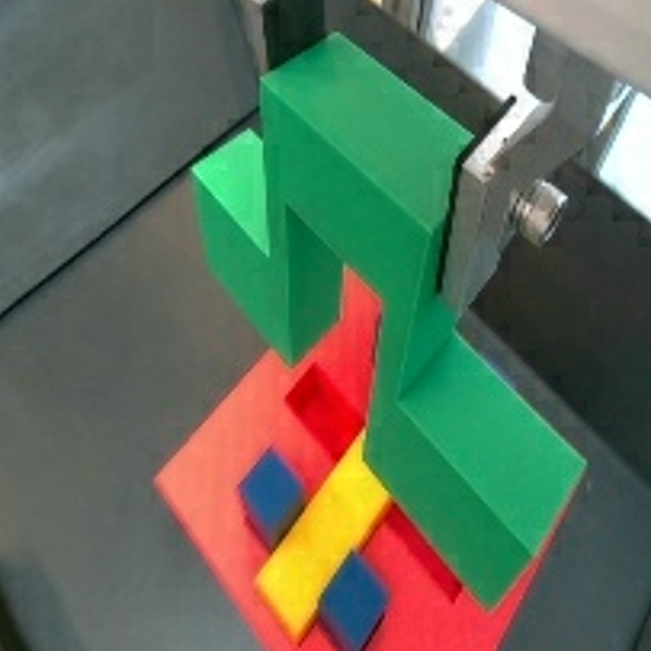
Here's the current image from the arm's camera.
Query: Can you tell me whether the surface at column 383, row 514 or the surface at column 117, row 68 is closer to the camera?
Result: The surface at column 383, row 514.
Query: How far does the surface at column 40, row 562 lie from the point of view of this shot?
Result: ~398 mm.
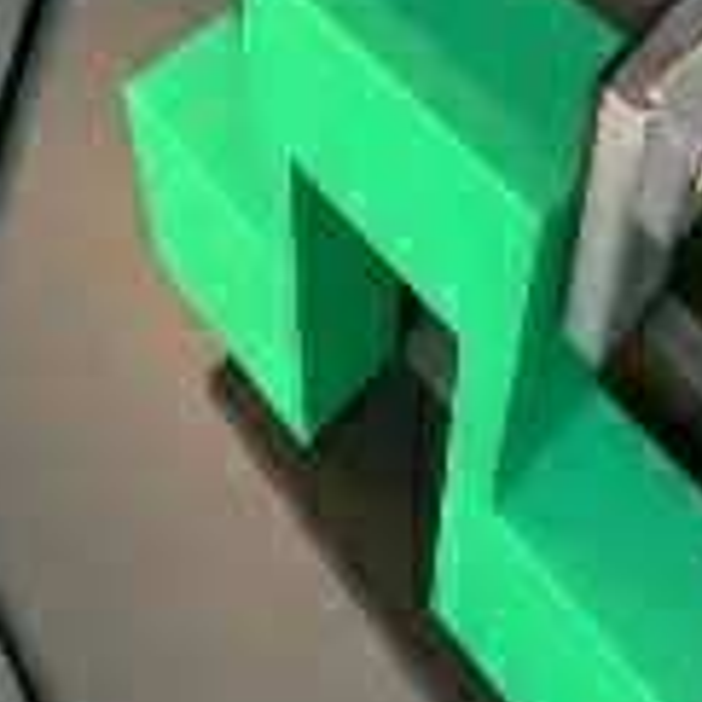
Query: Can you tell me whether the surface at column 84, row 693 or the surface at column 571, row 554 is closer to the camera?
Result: The surface at column 571, row 554.
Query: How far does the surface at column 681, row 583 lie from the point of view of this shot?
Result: ~152 mm.
